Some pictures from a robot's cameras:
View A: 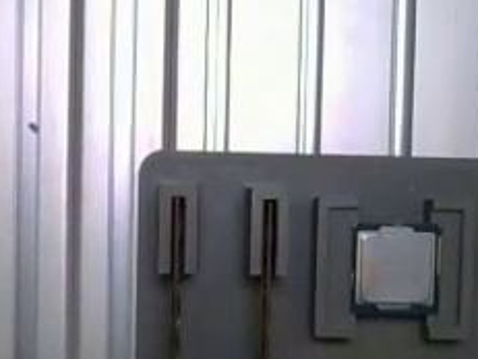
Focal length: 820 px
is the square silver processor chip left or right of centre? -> Right
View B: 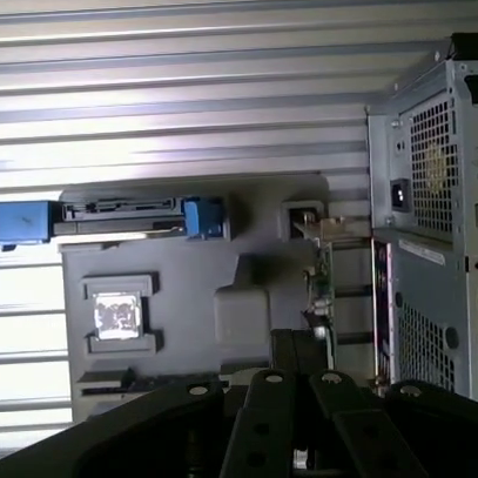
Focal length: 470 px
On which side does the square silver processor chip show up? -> Left
